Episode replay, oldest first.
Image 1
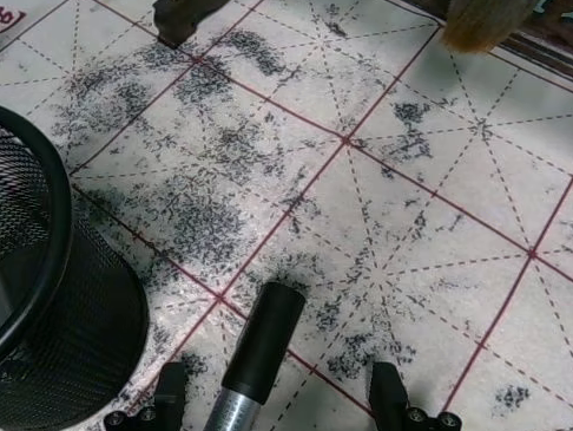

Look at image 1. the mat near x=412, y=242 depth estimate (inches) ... 8
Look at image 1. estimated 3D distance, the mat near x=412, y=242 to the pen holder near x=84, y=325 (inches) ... 6
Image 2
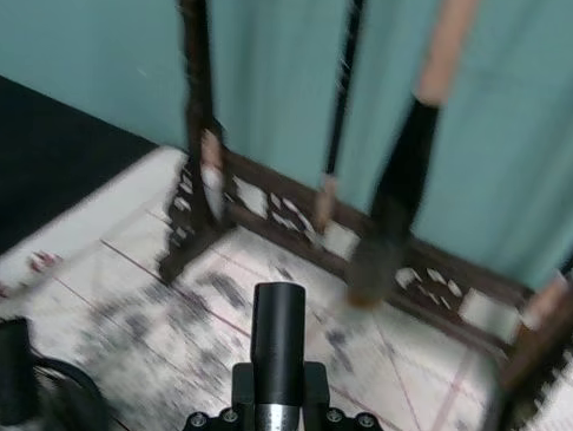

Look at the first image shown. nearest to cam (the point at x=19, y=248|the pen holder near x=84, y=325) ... pen holder near x=84, y=325
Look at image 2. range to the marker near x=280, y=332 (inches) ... 6
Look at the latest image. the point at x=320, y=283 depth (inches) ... 15
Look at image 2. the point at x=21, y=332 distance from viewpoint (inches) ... 8
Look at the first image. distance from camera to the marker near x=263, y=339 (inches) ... 7
